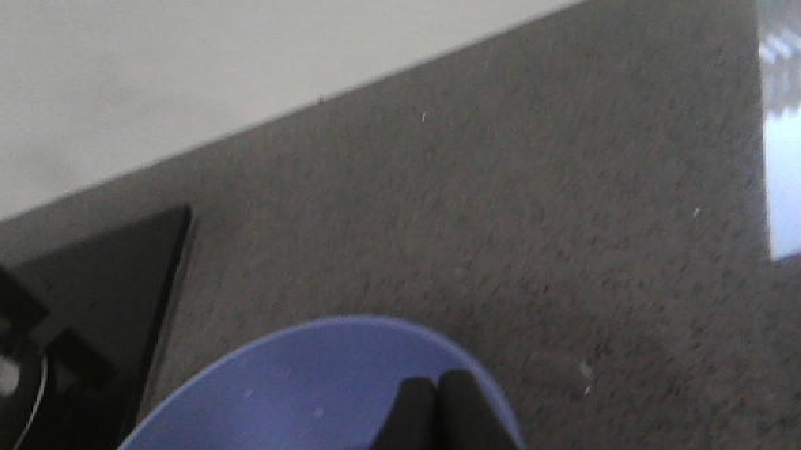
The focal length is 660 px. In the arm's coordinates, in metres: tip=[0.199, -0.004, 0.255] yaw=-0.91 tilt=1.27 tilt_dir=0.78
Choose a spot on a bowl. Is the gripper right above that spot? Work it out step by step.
Bowl: pixel (272, 447)
Spot straight below the gripper: below the image
Gap right in the image ≈ -0.107 m
Gap up in the image ≈ 0.083 m
Image right, in the arm's axes = (cos(yaw), sin(yaw)) = (cos(-0.91), sin(-0.91)) = (0.614, -0.790)
Image up, in the arm's axes = (-sin(yaw), cos(yaw)) = (0.790, 0.614)
Move = gap right × image right + gap up × image up = -0.107 × (0.614, -0.790) + 0.083 × (0.790, 0.614) = (0.000, 0.135) m
New position = tip + move = (0.199, -0.004) + (0.000, 0.135) = (0.199, 0.131) m
Length of the move = √(0.000² + 0.135²) = 0.135 m
Lined up (within 0.02 m)? 0.135 ≥ 0.02, so no
